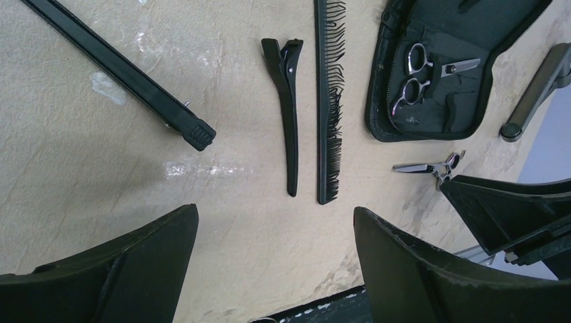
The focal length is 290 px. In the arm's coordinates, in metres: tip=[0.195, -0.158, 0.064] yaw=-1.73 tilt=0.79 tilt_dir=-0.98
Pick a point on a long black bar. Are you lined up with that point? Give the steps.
Long black bar: at (196, 132)
Where the gripper would land if lowered straight down: (226, 177)
Error right in the image ≈ -0.025 m
Error up in the image ≈ 0.038 m
Image right, in the arm's axes = (cos(yaw), sin(yaw)) = (cos(-1.73), sin(-1.73)) = (-0.159, -0.987)
Image up, in the arm's axes = (-sin(yaw), cos(yaw)) = (0.987, -0.159)
Move = error right × image right + error up × image up = -0.025 × (-0.159, -0.987) + 0.038 × (0.987, -0.159) = (0.041, 0.019) m
Target = tip + move = (0.195, -0.158) + (0.041, 0.019) = (0.236, -0.139) m
Length of the move = √(0.041² + 0.019²) = 0.045 m
Lined up (within 0.02 m)? 0.045 ≥ 0.02, so no
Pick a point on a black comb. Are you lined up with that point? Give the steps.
Black comb: at (326, 111)
Where the gripper would land if lowered straight down: (226, 177)
Error right in the image ≈ 0.082 m
Error up in the image ≈ 0.037 m
Image right, in the arm's axes = (cos(yaw), sin(yaw)) = (cos(-1.73), sin(-1.73)) = (-0.159, -0.987)
Image up, in the arm's axes = (-sin(yaw), cos(yaw)) = (0.987, -0.159)
Move = error right × image right + error up × image up = 0.082 × (-0.159, -0.987) + 0.037 × (0.987, -0.159) = (0.023, -0.087) m
Target = tip + move = (0.195, -0.158) + (0.023, -0.087) = (0.218, -0.245) m
Length of the move = √(0.023² + (-0.087)²) = 0.090 m
Lined up (within 0.02 m)? 0.090 ≥ 0.02, so no
